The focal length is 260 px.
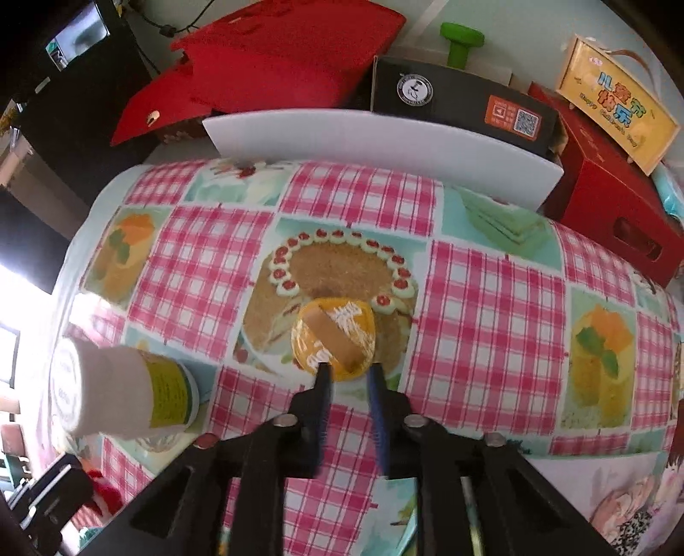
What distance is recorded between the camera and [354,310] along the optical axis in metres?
0.153

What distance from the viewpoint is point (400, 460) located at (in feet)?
0.218

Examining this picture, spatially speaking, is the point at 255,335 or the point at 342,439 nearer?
the point at 342,439

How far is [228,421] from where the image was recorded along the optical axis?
153 millimetres

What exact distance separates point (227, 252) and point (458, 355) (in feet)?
0.610

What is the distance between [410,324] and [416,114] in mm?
181

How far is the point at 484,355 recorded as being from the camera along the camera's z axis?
15.3 centimetres

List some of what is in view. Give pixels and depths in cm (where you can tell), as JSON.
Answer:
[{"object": "green dumbbell", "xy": [462, 43]}, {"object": "yellow carton", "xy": [616, 103]}, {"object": "packet", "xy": [334, 334], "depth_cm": 14.9}, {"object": "black box", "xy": [462, 99], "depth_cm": 15.9}, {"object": "white board", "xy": [385, 141], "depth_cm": 21.3}]

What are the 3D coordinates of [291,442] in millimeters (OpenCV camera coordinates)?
(-17, 44, 73)

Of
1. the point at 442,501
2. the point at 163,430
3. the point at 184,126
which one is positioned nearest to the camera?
the point at 442,501

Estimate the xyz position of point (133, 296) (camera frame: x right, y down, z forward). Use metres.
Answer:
(-0.202, -0.005, 0.188)

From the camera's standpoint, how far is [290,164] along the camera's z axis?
0.219 metres

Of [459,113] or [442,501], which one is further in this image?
[459,113]

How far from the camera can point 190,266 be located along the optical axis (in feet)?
0.629

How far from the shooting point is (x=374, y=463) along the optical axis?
0.138 metres

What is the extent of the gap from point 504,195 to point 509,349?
16.2 centimetres

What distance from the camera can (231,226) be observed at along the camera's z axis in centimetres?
19.8

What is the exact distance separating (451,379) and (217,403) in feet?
0.515
